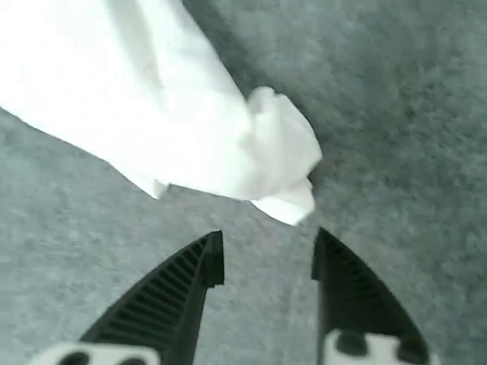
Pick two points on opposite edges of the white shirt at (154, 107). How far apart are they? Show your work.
Real size: about 8.6 cm
Edge pixels: (118, 170), (200, 29)
Apparent size = sqrt((200 - 118)^2 + (170 - 29)^2) = 163 px
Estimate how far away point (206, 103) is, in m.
0.16
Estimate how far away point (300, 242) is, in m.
0.21
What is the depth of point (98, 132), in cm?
17.0
